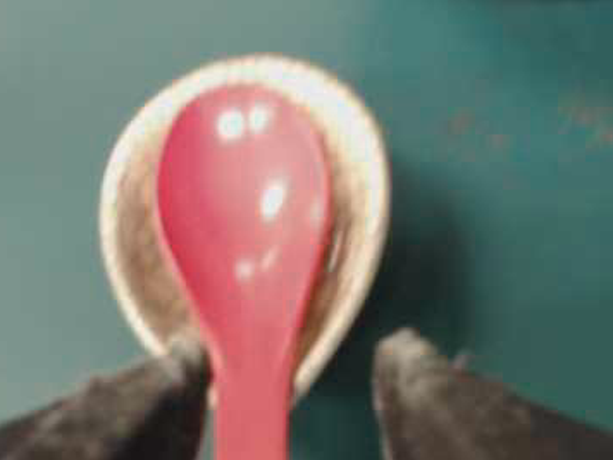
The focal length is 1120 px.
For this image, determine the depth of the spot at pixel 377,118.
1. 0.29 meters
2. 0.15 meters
1
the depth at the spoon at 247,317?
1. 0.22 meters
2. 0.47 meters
1
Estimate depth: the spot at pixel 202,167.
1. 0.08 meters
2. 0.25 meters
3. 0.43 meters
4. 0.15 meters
2
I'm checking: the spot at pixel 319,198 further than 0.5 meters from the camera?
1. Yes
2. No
2
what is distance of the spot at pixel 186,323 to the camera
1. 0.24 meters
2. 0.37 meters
1
